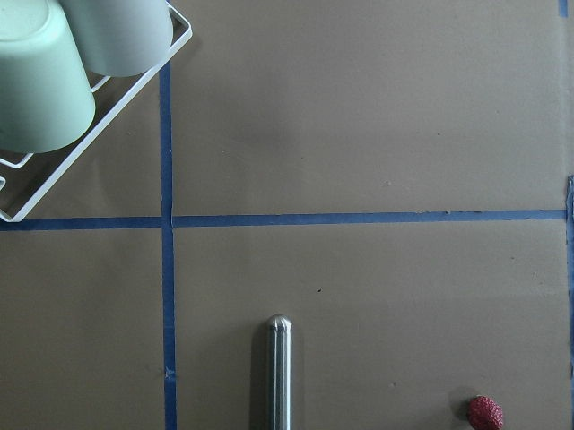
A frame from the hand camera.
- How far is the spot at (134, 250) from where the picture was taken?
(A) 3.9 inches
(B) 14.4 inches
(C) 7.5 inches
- (B)
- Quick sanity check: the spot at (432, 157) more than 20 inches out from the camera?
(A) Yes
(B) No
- (B)
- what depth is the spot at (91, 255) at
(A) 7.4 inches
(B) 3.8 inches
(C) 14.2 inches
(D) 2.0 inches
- (C)
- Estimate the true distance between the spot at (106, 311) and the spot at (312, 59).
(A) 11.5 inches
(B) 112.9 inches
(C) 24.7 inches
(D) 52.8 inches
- (A)
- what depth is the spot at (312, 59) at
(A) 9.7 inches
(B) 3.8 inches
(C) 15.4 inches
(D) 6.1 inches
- (C)
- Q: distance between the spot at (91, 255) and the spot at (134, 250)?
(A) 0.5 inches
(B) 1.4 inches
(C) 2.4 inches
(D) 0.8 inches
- (B)
